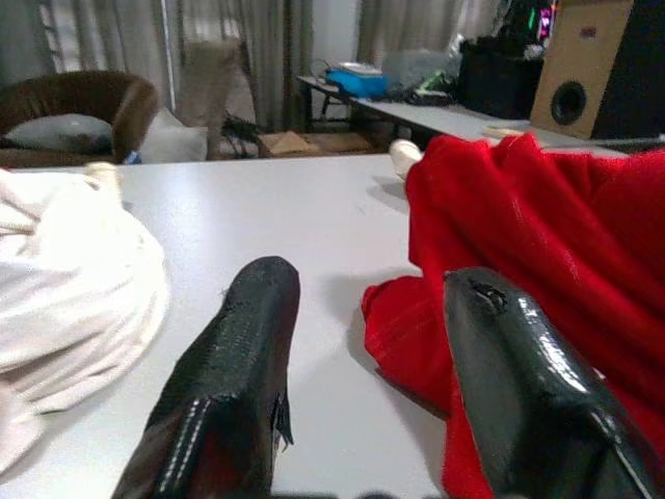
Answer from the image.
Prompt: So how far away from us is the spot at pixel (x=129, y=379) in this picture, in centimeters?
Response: Roughly 27.3 centimeters.

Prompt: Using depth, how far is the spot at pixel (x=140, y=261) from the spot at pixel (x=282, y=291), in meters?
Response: About 0.313 meters.

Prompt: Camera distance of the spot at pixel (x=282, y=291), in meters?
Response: That's 0.085 meters.

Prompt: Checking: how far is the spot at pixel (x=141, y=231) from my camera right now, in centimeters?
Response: It's roughly 39.9 centimeters from the lens.

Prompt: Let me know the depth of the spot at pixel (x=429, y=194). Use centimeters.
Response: It's 27.5 centimeters away.

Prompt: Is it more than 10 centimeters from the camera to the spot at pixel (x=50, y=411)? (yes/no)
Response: Yes.

